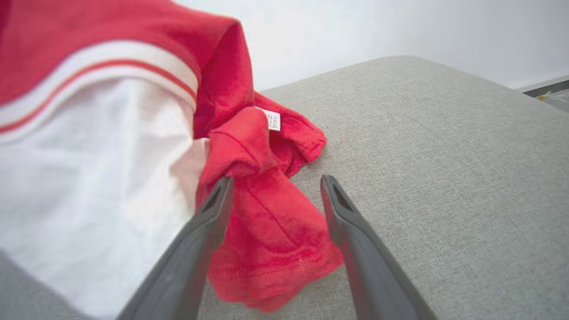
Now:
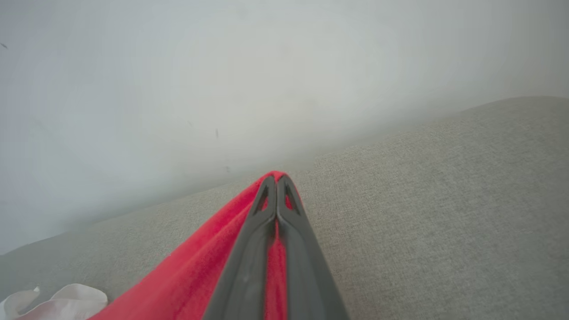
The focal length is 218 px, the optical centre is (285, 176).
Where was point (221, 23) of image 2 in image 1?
[205, 11]
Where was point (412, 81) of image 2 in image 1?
[319, 61]
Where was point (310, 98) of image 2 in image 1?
[257, 66]
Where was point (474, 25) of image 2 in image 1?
[349, 29]
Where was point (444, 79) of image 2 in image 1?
[339, 62]
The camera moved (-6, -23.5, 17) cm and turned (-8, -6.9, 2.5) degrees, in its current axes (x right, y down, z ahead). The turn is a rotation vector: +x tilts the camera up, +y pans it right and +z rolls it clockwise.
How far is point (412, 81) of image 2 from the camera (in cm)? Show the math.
In image 1: (319, 61)
Lens distortion: small
Without the rotation = (319, 61) rotated by (8, 6.9, -2.5) degrees = (345, 13)
Disparity in y = 13 - 81 = -68 px
Pixels from centre = 13 - 176 = -163 px
Depth = (focal length * move down - pixels from centre * move ahead) / disparity = (218 * (-23.5) - (-163) * 17) / (-68) = (-5123 - (-2771)) / (-68) = -2352 / (-68) = 34.6 cm
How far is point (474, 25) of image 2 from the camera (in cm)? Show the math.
In image 1: (349, 29)
Lens distortion: too large to triangulate
Depth: about 28.6 cm
